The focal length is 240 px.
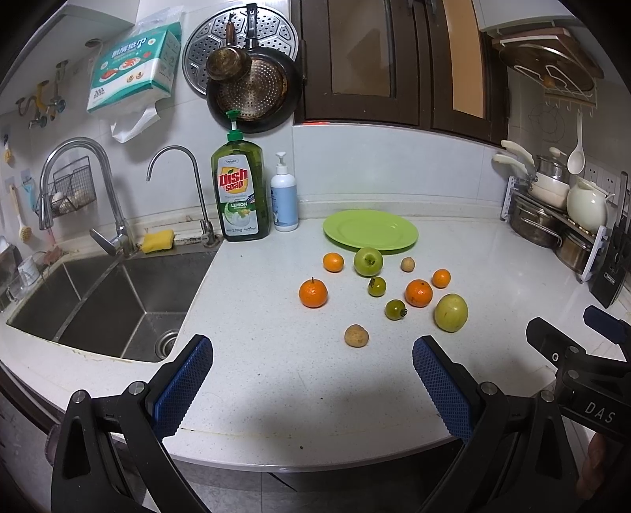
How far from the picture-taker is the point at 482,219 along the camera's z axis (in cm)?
66.4

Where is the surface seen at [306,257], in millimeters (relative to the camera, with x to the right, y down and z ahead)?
(-12, -23, 477)

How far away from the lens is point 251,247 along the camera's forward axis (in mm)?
517

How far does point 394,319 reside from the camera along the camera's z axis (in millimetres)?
319

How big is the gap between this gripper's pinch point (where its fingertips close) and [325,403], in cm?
14.1

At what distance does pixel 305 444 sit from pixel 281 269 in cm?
30.6

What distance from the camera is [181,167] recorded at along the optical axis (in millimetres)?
545

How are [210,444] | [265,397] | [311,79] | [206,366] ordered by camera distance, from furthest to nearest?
1. [311,79]
2. [265,397]
3. [210,444]
4. [206,366]

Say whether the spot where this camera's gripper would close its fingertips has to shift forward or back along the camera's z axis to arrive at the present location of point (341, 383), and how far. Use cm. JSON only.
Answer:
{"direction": "forward", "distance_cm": 11.4}

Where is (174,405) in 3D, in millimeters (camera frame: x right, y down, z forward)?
(-50, 49, 66)

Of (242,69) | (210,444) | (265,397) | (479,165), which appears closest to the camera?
(210,444)

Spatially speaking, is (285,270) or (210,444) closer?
(210,444)

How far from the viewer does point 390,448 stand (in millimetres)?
174

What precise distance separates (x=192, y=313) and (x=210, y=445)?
21.4 centimetres

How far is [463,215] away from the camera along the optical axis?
0.664 m

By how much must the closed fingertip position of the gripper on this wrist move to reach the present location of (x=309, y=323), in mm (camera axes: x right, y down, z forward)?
(-3, 40, 194)

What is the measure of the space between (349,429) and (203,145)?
0.655 m

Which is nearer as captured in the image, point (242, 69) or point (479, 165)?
point (242, 69)

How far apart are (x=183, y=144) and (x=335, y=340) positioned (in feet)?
1.952

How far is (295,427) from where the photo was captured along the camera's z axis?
0.201m

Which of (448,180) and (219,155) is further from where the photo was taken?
(448,180)

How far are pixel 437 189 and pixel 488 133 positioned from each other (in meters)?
0.339

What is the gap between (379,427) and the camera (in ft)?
0.643

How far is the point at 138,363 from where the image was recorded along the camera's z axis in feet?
0.823

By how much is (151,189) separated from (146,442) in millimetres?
728

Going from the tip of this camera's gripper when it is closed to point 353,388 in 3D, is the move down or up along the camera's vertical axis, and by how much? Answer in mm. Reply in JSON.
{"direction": "down", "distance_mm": 96}

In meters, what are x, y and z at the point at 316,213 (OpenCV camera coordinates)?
(0.010, -0.148, 0.642)
